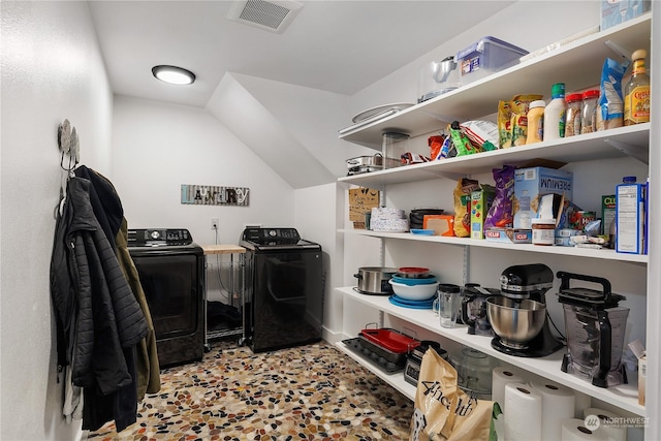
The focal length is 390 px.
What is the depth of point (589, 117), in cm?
120.9
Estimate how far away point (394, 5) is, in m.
1.803
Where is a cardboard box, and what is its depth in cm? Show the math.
Location: (630, 218)
Edges: (630, 184), (630, 253)
Apparent size = 253 - 184 = 69 px
Real size ~ 19.1 cm
Distance = focal length * real size / apparent size = 390 * 19.1 / 69 = 108.0 cm
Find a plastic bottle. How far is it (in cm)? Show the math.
Location: (637, 92)
Edges: (635, 123), (640, 49)
Apparent size = sqrt((640 - 635)**2 + (123 - 49)**2) = 74 px
Real size ~ 20.7 cm
Distance = focal length * real size / apparent size = 390 * 20.7 / 74 = 109.1 cm
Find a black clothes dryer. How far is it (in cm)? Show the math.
Location: (171, 290)
Edges: (159, 229), (186, 361)
Apparent size = sqrt((186 - 159)**2 + (361 - 229)**2) = 135 px
Real size ~ 91.4 cm
Distance = focal length * real size / apparent size = 390 * 91.4 / 135 = 264.0 cm
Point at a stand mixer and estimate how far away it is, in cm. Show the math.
Location: (523, 312)
Edges: (523, 264), (523, 355)
Apparent size = 355 - 264 = 91 px
Real size ~ 32.5 cm
Distance = focal length * real size / apparent size = 390 * 32.5 / 91 = 139.3 cm
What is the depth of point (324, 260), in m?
3.171
